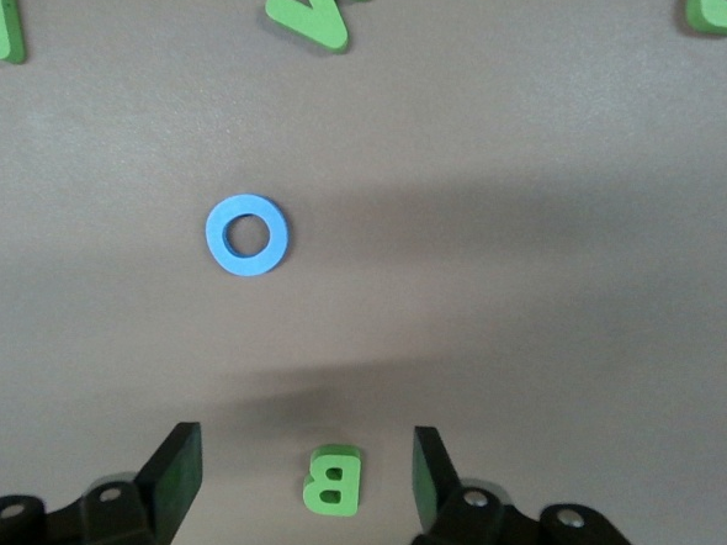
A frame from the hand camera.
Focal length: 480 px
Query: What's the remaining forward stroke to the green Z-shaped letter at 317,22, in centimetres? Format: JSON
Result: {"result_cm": 2.2}
